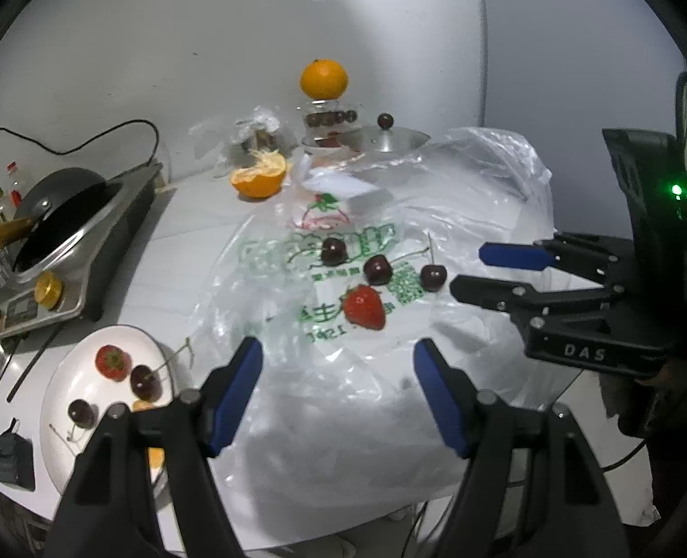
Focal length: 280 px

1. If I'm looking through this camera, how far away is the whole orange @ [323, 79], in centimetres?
approx. 41.8cm
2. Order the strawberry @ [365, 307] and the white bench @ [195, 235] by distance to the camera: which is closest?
the strawberry
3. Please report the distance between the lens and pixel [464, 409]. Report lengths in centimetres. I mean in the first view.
approx. 7.0cm
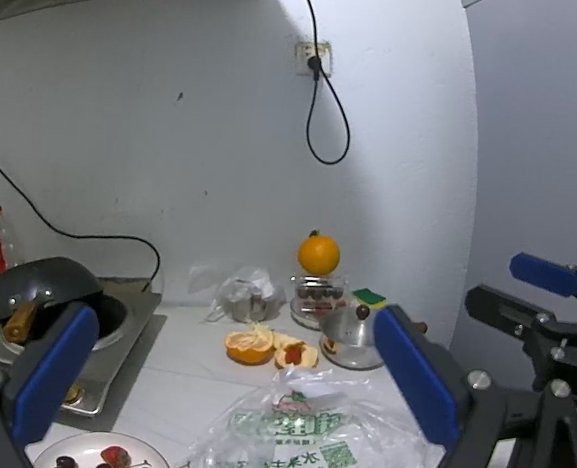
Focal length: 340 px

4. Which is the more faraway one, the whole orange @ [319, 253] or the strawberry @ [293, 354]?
the whole orange
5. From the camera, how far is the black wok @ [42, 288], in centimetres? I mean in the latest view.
approx. 51.2cm
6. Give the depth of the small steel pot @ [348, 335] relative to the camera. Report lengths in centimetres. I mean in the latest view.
approx. 62.5cm
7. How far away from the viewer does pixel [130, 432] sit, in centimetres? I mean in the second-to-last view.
approx. 5.3cm
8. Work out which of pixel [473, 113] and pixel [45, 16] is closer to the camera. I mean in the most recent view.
pixel [45, 16]
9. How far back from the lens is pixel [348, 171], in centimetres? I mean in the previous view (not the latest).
approx. 26.1cm
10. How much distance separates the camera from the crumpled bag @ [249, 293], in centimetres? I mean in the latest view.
approx. 74.0cm
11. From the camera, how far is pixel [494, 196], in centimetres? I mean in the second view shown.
approx. 65.4cm
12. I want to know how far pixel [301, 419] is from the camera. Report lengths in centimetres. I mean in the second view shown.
approx. 45.6cm
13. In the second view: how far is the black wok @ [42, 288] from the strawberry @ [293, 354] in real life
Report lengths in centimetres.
approx. 50.2cm
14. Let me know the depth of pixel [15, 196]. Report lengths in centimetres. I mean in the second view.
approx. 68.5cm
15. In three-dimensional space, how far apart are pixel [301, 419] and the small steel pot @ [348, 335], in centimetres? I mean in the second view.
approx. 21.0cm
